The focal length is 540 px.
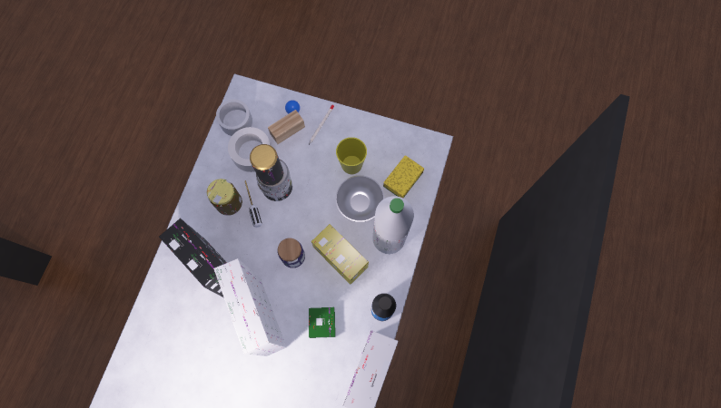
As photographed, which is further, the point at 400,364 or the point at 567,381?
the point at 400,364

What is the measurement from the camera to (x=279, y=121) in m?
1.495

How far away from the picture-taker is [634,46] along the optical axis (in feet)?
7.669

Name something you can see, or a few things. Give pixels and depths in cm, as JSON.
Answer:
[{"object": "bottle", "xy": [383, 306], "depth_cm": 124.3}, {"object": "box", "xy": [370, 374], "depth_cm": 114.0}, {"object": "sponge", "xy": [403, 177], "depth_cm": 146.3}, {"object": "cup", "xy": [351, 154], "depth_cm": 150.5}]

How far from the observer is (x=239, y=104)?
4.989 ft

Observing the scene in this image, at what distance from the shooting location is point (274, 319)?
135.1 centimetres

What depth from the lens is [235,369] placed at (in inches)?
53.05

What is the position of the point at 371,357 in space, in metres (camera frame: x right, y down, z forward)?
(0.024, 0.328, 1.149)

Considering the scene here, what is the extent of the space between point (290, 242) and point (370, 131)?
0.412 m

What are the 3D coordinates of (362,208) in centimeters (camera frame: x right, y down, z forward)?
(0.6, 1.1, 146.7)

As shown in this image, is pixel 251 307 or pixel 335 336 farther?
pixel 335 336

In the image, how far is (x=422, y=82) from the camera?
89.89 inches

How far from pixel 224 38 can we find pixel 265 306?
148.1cm

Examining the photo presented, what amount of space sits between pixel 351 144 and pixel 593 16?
1548 millimetres

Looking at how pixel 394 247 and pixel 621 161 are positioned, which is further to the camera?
pixel 621 161

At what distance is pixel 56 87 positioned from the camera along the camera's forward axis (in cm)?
226.8

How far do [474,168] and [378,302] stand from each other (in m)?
1.064

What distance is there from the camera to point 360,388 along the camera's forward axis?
3.711 feet
